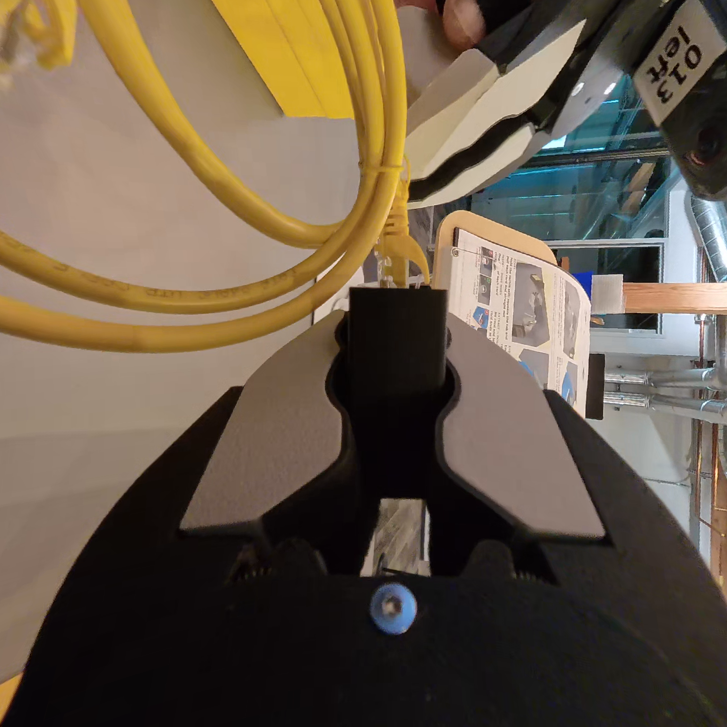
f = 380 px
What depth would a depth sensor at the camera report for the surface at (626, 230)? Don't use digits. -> One hundred seventy-seven inches.
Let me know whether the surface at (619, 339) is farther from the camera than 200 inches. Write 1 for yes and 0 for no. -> 0
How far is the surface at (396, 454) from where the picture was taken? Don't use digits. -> Four inches.
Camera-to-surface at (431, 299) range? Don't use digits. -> Four inches.
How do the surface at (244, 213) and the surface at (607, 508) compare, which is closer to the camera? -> The surface at (607, 508).
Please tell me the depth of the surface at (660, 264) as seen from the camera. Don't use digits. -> One hundred thirty-nine inches.
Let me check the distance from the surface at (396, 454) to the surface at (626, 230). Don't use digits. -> Two hundred twenty-seven inches.
